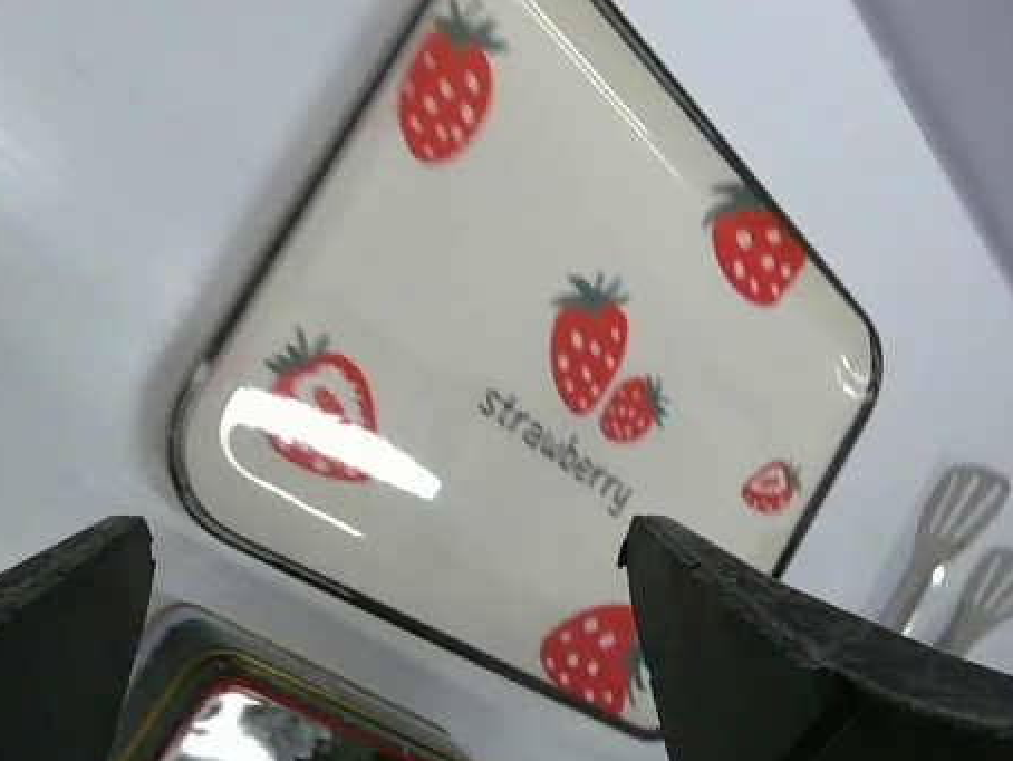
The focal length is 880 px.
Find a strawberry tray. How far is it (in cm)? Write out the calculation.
Location: (532, 320)
Endpoints: (398, 621), (700, 116)
Size in pixels = sqrt((700 - 398)^2 + (621 - 116)^2) = 588 px
True size: about 26.7 cm
Depth = focal length * true size / size in pixels = 880 * 26.7 / 588 = 40.0 cm
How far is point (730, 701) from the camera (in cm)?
10.3
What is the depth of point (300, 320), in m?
0.33
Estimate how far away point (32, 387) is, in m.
0.29
